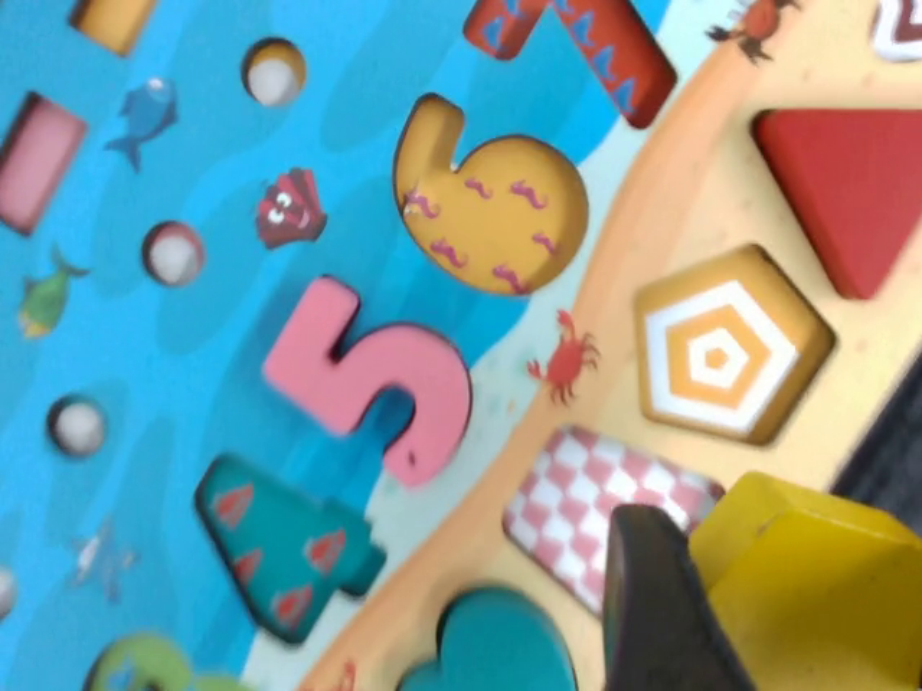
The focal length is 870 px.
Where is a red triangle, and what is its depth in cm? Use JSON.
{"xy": [865, 164], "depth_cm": 15.1}
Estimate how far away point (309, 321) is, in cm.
15.9
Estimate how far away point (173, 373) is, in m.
0.169
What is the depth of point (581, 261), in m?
0.161
